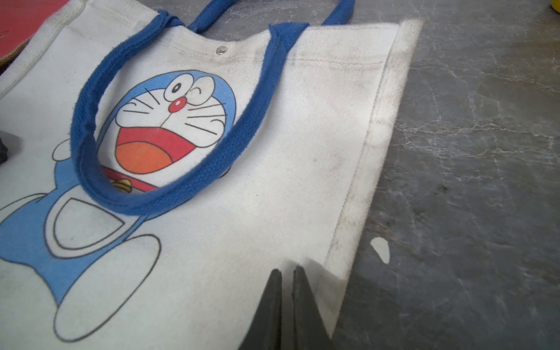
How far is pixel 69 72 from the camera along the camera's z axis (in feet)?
0.60

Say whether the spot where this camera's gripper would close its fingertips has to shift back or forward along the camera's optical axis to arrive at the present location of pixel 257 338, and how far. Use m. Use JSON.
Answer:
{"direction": "back", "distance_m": 0.036}

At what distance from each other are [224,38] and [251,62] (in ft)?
0.33

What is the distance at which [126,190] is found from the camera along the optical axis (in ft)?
0.43

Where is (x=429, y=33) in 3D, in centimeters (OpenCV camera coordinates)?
(13.9, -12.2, 18.8)

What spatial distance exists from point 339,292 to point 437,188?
8.3cm

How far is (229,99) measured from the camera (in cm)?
15.0

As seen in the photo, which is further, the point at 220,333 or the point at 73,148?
the point at 73,148

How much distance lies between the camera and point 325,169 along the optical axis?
4.59 inches

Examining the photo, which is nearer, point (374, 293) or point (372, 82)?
point (374, 293)

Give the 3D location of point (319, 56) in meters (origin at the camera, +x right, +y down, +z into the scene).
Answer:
(0.024, -0.073, 0.136)

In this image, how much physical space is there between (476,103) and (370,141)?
9.6 cm

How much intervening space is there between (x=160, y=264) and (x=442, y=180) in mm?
169

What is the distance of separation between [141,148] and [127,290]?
0.09 meters

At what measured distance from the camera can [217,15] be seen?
0.25 meters

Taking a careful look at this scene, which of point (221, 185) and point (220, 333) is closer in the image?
point (220, 333)

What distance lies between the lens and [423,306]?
94 mm

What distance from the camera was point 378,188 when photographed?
121 millimetres

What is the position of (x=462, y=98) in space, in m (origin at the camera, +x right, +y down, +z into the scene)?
(0.134, -0.050, 0.148)

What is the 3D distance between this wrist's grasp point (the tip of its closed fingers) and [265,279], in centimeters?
1.1

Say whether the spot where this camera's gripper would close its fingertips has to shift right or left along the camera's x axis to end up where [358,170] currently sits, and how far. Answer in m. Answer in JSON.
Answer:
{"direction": "right", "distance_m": 0.043}

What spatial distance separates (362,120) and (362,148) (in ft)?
0.06

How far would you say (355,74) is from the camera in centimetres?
12.9

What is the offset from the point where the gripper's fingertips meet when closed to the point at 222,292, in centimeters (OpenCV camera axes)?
(-3.1, 0.6, 0.3)

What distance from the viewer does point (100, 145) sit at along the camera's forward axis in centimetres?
15.0
